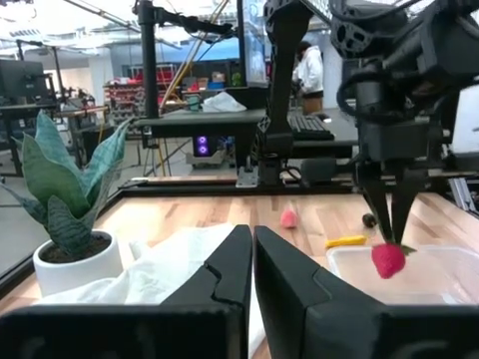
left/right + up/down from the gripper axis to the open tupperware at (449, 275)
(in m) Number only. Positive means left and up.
(-0.273, -0.191)
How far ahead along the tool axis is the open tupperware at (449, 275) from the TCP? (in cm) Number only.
24.1
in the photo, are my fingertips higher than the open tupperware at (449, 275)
yes
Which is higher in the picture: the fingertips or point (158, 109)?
point (158, 109)
